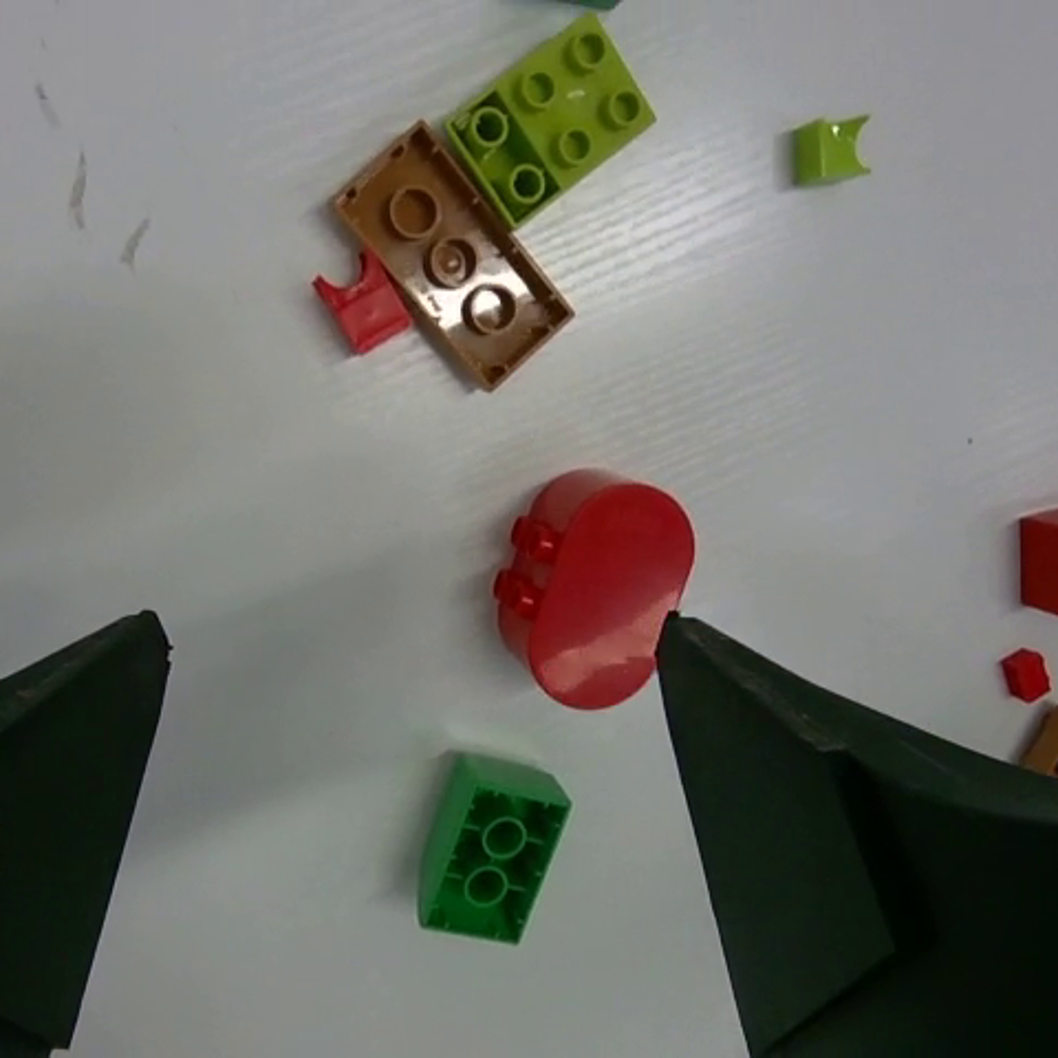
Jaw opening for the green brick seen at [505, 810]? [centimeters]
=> 3.6 centimeters
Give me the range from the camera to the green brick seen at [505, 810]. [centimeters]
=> 24.8 centimeters
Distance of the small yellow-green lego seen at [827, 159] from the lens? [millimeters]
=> 240 millimeters
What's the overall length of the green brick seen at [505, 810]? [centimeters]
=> 5.1 centimeters
